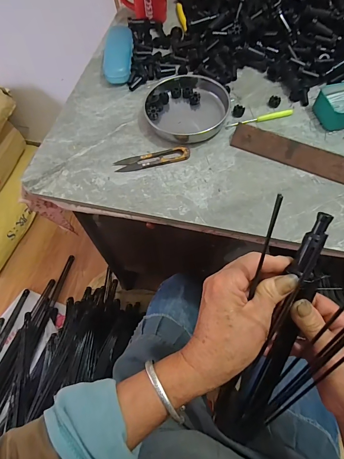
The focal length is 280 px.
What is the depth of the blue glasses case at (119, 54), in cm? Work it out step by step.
Edges: (120, 25), (114, 84)
Physical size: about 11.7 cm
Size in pixels = sqrt((120 - 114)^2 + (84 - 25)^2) = 59 px
Distance = focal length * physical size / size in pixels = 280 * 11.7 / 59 = 55.5 cm
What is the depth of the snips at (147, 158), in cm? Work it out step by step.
Edges: (115, 171), (190, 154)
Physical size: about 11.8 cm
Size in pixels = sqrt((190 - 115)^2 + (171 - 154)^2) = 77 px
Distance = focal length * physical size / size in pixels = 280 * 11.8 / 77 = 42.9 cm
